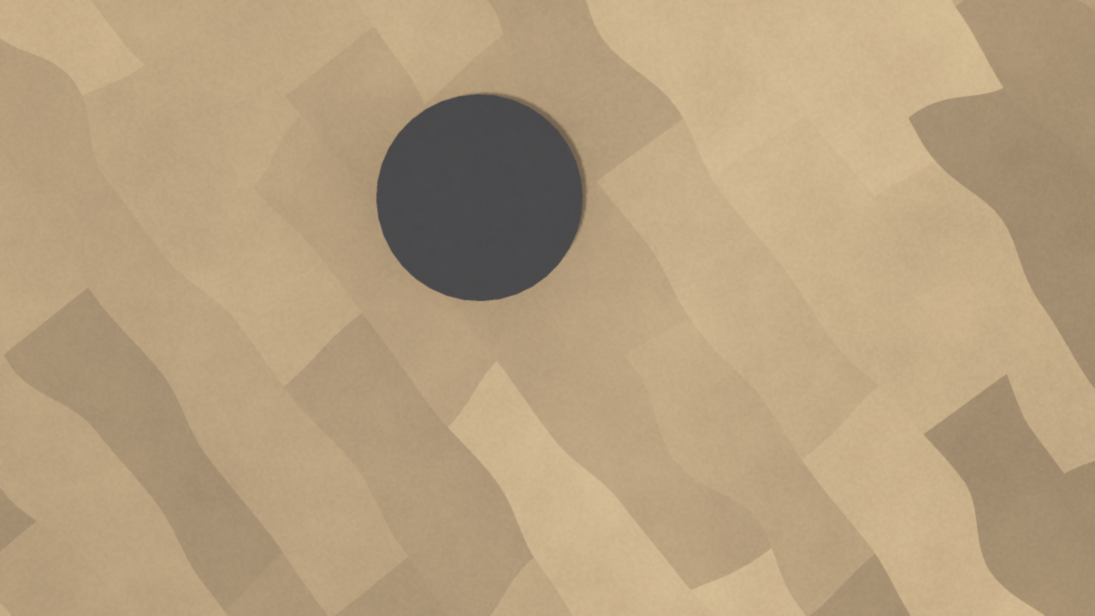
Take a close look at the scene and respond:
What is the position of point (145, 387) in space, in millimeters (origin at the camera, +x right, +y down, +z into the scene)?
(-81, 16, 309)

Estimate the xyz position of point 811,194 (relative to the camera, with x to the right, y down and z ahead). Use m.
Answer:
(0.053, -0.023, 0.306)

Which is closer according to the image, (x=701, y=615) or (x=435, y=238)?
(x=435, y=238)

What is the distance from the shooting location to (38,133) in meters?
0.306

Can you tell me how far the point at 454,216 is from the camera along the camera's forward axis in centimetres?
28.8

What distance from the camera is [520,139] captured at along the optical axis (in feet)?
0.943

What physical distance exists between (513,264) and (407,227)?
0.021 metres

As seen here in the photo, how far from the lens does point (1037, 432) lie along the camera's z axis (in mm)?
309

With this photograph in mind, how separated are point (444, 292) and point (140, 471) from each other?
0.247 feet

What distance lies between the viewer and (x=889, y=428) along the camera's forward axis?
12.17 inches

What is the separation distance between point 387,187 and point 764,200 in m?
0.075

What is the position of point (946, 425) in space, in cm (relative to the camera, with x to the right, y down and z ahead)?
(8.0, 2.4, 30.9)

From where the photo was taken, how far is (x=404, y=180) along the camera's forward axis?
28.8 centimetres

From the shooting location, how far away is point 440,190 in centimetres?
28.8

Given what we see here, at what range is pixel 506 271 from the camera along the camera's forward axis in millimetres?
289

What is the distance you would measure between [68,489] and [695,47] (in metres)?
0.154

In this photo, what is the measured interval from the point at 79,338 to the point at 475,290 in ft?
0.272

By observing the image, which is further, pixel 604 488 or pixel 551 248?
pixel 604 488

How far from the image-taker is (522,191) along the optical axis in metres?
0.288

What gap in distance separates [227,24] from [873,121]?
0.425 ft
